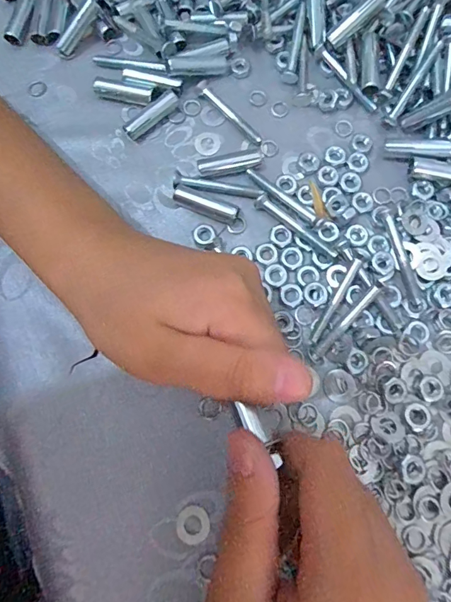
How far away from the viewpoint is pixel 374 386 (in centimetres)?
23.6

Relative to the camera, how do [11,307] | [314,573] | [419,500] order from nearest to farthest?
[314,573]
[419,500]
[11,307]

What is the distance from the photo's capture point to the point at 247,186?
0.251 m

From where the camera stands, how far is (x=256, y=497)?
15.0 cm

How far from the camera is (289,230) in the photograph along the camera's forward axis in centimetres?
24.7

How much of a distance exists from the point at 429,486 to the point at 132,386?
15.7cm

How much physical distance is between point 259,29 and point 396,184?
13.9 centimetres

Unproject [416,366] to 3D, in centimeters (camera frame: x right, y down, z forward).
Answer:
(10.4, 3.2, 24.0)

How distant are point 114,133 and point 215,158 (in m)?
0.069

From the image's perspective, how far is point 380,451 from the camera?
230 millimetres

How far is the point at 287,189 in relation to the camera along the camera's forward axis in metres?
0.252

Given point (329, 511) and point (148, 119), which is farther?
point (148, 119)

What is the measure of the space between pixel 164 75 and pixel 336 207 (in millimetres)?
137

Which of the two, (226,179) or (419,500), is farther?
(226,179)

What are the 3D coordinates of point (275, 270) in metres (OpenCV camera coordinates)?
(0.029, -0.020, 0.244)

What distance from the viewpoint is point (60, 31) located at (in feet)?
0.864

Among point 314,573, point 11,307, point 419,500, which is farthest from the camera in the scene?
point 11,307

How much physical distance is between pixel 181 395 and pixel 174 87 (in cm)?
18.7

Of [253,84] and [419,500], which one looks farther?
[253,84]

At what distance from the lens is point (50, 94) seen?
0.269 metres

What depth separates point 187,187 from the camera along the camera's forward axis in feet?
0.819

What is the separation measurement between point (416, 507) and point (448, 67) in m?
0.244

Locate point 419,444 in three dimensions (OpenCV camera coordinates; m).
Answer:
(0.100, 0.070, 0.234)
